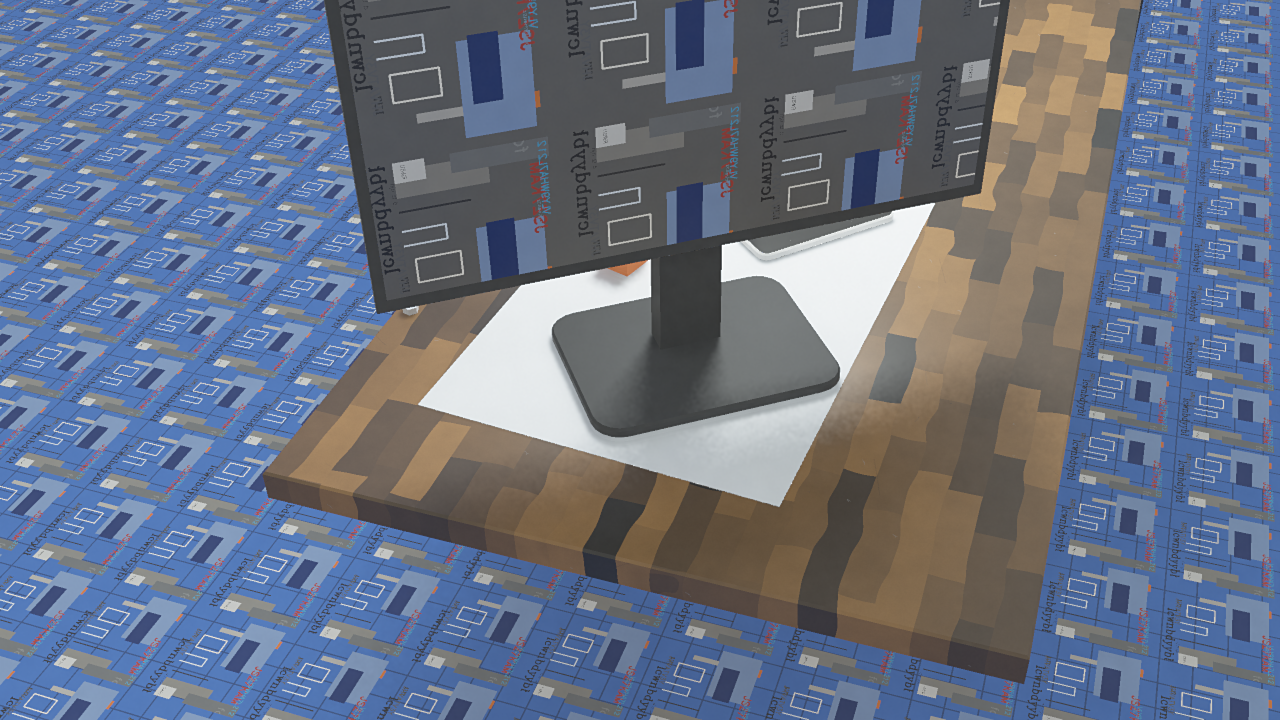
1. Next, the distance between the spot at pixel x=933, y=156 and the monitor at x=653, y=165. In m, please. Use a full sentence.
The straight-line distance between the spot at pixel x=933, y=156 and the monitor at x=653, y=165 is 0.25 metres.
2. The monitor at x=653, y=165 is how far from the camera? In m, please. Use a full sentence.
The range from the camera to the monitor at x=653, y=165 is 1.09 metres.
3. Looking at this photo, what's the depth of the spot at pixel x=184, y=282? In m, please. Use a full sentence.
The spot at pixel x=184, y=282 lies at roughly 2.69 metres from the camera.
4. So how far away from us is the spot at pixel x=933, y=156 in this picture? In m, please. Use a full sentence.
The estimated depth of the spot at pixel x=933, y=156 from the camera is 1.17 metres.
5. which of the spot at pixel x=220, y=223 and the spot at pixel x=1034, y=86 does the camera see from farther away
Use a full sentence.
As for the spot at pixel x=220, y=223 and the spot at pixel x=1034, y=86, the farther away is the spot at pixel x=220, y=223.
6. Assess if the spot at pixel x=730, y=231 is at a larger distance from the camera than the spot at pixel x=800, y=231.
No.
7. what is distance of the spot at pixel x=1194, y=40 to the camera
In m, please. Use a full sentence.
By my estimate, the spot at pixel x=1194, y=40 is 3.42 metres from the camera.
8. Work out how far the spot at pixel x=1034, y=86 is from the spot at pixel x=184, y=282. In m, please. Use a full sentence.
The straight-line distance between the spot at pixel x=1034, y=86 and the spot at pixel x=184, y=282 is 1.72 metres.
